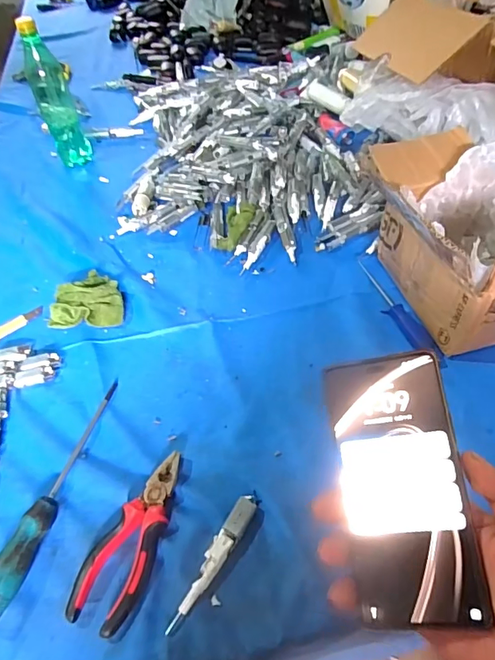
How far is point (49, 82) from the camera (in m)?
0.794
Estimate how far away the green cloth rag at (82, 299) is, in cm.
61.9
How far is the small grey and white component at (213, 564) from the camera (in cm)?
40.4
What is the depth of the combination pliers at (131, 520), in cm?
42.1
